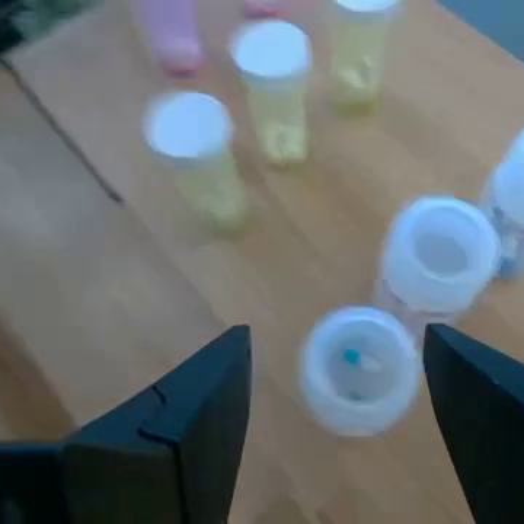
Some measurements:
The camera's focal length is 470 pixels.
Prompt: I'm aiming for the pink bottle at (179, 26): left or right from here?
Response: Left.

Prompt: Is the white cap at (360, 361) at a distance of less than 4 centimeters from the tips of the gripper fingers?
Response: Yes.

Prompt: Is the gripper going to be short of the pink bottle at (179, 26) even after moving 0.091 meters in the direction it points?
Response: Yes.

